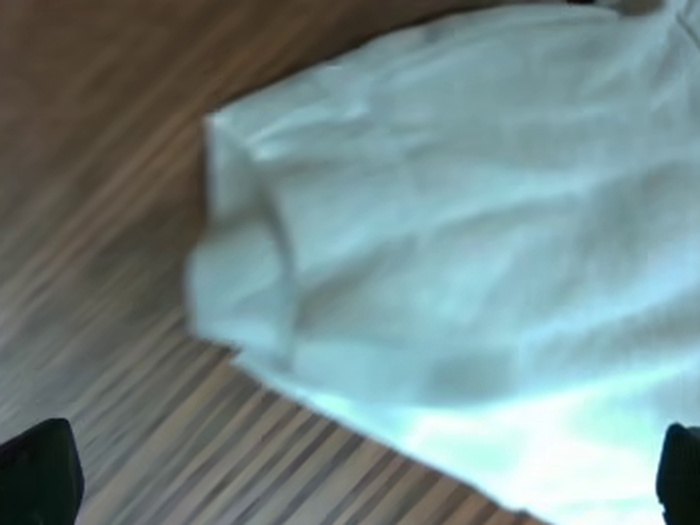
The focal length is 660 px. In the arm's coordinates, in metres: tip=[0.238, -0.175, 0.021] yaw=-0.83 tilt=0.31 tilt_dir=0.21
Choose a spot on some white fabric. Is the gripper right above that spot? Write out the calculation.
White fabric: pixel (616, 218)
Where the gripper would land: (355, 364)
Error right in the picture ≈ 0.053 m
Error up in the picture ≈ 0.029 m
Picture right, in the arm's axes = (cos(yaw), sin(yaw)) = (cos(-0.83), sin(-0.83)) = (0.675, -0.738)
Picture up, in the arm's axes = (-sin(yaw), cos(yaw)) = (0.738, 0.675)
Move = error right * picture right + error up * picture up = 0.053 * (0.675, -0.738) + 0.029 * (0.738, 0.675) = (0.057, -0.020) m
Goal = tip + move = (0.238, -0.175) + (0.057, -0.020) = (0.295, -0.195) m
Length of the move = sqrt(0.057^2 + (-0.020)^2) = 0.060 m
Lined up (within 0.02 m)? 0.060 >= 0.02, so no
